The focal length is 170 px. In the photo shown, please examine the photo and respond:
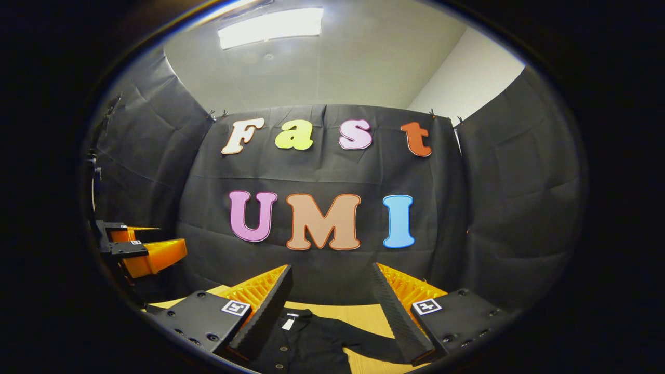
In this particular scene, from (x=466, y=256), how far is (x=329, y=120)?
137.6 centimetres

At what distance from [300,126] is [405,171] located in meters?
0.727

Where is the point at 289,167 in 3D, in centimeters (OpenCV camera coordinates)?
(-21.6, -23.1, 93.7)

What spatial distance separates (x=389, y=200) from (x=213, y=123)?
4.388ft

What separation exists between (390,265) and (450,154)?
94.2cm

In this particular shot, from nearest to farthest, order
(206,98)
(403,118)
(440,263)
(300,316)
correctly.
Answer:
(300,316) < (440,263) < (403,118) < (206,98)

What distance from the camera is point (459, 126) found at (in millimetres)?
932

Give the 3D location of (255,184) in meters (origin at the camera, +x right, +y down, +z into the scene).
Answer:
(-0.398, -0.119, 0.893)

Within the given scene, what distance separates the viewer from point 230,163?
0.899m

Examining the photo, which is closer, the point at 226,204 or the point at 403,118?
the point at 226,204

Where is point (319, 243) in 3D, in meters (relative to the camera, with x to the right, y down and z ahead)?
(-0.038, 0.229, 0.847)

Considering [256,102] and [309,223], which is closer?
[309,223]

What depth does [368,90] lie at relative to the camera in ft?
6.063

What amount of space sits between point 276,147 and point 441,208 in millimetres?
1083

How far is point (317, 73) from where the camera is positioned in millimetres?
1567

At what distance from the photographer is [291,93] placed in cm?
189.2

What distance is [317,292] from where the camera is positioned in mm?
788

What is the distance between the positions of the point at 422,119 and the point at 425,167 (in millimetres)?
500

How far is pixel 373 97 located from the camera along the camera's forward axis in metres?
2.003

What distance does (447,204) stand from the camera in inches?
34.02

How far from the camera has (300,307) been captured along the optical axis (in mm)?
700

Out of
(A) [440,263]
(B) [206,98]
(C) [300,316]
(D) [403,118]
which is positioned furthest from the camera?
(B) [206,98]
